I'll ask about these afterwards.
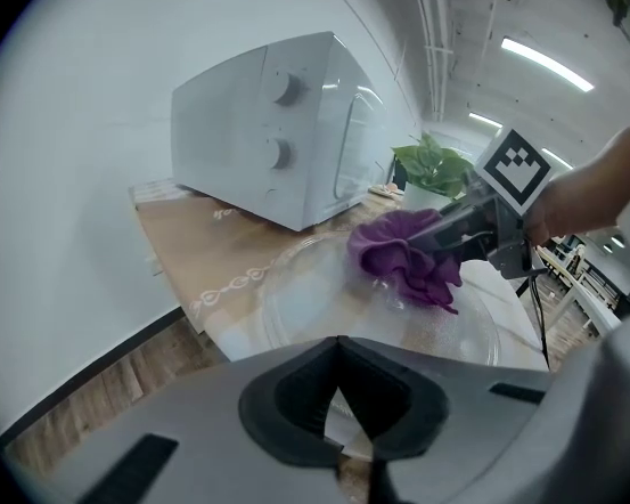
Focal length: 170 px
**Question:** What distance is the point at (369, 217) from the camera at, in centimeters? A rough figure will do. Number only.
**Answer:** 37

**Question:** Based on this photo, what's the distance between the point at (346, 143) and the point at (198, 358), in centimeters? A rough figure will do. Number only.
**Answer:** 103

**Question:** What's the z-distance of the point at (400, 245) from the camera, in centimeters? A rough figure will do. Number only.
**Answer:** 18

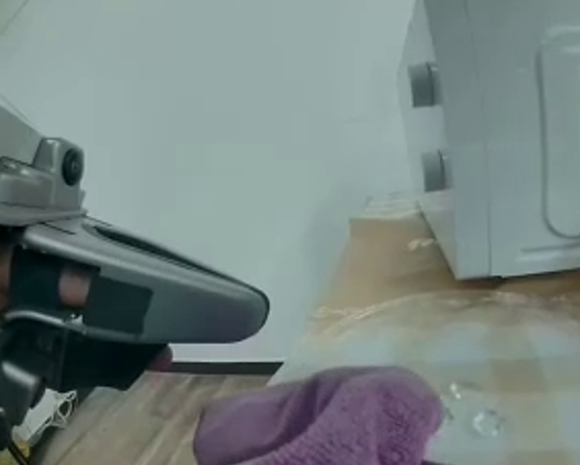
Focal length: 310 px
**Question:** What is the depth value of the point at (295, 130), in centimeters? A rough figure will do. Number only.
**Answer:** 100

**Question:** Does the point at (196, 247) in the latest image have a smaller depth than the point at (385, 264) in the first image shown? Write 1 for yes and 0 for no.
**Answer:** 0

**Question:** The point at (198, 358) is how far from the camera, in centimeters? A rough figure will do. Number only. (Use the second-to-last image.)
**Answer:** 69

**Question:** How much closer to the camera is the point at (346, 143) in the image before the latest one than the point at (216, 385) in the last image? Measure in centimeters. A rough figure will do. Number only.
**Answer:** 117

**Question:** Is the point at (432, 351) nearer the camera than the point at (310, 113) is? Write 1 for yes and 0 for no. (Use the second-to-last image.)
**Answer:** 1

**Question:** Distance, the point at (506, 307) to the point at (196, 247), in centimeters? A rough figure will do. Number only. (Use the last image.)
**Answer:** 122

